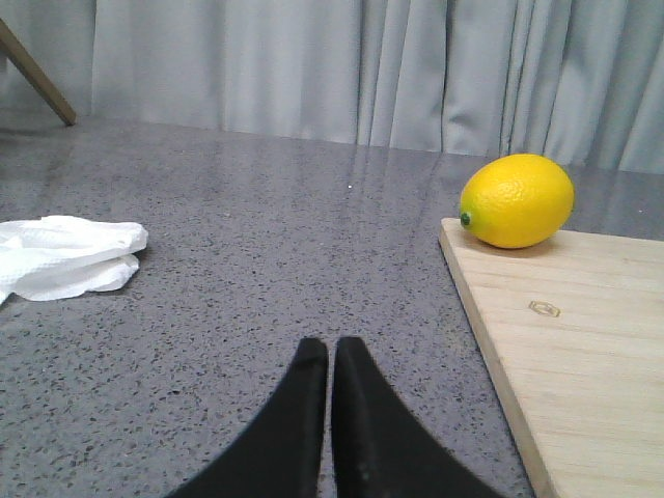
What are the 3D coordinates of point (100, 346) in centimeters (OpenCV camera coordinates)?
(-11.8, 6.0, 26.2)

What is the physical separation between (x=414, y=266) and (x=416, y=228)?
0.078 meters

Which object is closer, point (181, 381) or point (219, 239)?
point (181, 381)

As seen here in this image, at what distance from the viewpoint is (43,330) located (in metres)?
0.269

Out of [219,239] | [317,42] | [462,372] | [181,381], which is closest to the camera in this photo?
[181,381]

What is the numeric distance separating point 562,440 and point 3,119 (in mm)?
722

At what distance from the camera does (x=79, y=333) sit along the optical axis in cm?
27.1

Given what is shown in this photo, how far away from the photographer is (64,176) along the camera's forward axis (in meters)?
0.490

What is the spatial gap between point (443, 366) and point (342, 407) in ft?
0.643

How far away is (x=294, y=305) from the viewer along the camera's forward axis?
316 mm

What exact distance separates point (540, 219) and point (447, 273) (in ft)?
0.242

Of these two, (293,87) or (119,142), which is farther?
(293,87)

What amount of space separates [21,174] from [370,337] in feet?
1.263

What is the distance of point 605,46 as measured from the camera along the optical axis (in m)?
0.680

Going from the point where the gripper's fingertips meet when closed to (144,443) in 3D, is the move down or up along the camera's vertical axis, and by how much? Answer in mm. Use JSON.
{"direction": "down", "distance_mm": 54}

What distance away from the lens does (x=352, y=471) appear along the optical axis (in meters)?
0.075

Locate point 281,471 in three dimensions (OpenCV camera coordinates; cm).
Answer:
(-0.6, 3.1, 6.5)

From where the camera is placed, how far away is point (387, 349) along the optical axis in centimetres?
28.4

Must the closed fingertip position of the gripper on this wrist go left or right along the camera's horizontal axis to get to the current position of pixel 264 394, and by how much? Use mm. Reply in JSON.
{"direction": "left", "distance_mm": 32}

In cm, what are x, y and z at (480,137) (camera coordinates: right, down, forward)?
(21.2, -13.0, 73.4)

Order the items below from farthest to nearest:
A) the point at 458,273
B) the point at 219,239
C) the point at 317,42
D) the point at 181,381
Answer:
the point at 317,42, the point at 219,239, the point at 458,273, the point at 181,381

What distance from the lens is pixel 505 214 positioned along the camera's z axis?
13.82 inches

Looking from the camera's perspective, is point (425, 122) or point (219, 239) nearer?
point (219, 239)

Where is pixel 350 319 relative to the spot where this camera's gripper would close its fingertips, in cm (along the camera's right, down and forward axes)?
(1.1, 2.2, 19.1)

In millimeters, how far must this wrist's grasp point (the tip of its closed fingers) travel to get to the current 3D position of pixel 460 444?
136

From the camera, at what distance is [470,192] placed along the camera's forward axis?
36.9cm

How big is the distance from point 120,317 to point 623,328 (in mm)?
282
